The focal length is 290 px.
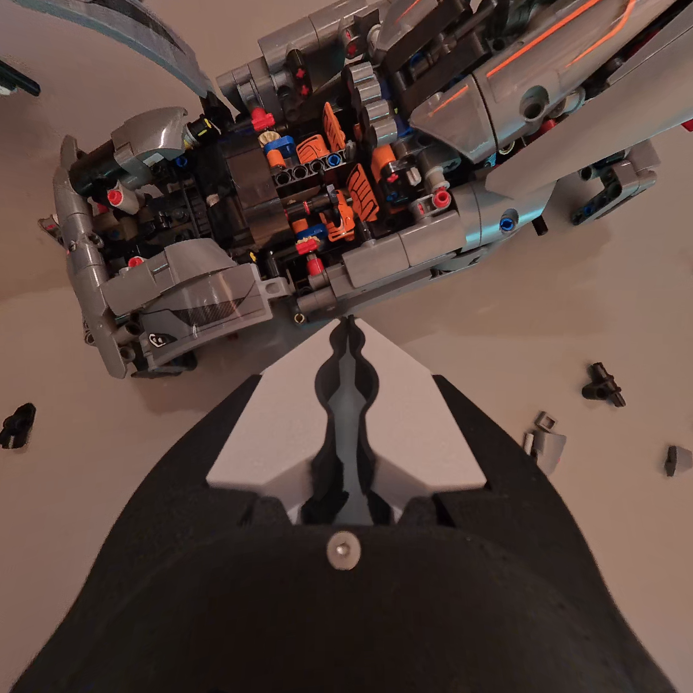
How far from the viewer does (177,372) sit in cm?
15.1

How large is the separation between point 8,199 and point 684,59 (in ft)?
0.967

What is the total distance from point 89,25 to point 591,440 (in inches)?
10.47

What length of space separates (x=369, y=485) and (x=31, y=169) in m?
0.250

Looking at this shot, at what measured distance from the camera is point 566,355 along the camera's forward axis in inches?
6.08

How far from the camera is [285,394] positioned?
87 millimetres

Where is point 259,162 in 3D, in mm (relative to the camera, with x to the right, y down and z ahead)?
(-36, -76, 122)

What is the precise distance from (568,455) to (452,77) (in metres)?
0.173

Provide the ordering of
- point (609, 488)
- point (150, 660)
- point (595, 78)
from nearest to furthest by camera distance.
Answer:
1. point (150, 660)
2. point (595, 78)
3. point (609, 488)

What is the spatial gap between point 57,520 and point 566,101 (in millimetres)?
283

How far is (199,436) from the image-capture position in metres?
0.074

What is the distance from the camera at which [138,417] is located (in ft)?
0.510

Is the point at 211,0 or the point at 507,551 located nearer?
the point at 507,551

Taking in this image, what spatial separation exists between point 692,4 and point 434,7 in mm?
67

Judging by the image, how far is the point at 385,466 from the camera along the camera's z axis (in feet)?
0.224

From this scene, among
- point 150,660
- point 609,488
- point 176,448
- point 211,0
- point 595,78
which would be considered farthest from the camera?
point 211,0

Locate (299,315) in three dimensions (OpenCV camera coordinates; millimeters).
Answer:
(-21, -14, 134)

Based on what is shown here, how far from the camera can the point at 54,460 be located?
0.505 feet

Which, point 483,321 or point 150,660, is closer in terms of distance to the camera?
point 150,660

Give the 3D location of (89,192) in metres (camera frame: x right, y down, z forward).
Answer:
(-0.110, -0.066, 0.126)

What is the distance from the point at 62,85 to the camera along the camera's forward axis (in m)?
0.174

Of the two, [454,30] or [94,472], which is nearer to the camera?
[454,30]

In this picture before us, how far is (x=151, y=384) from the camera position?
0.157 m
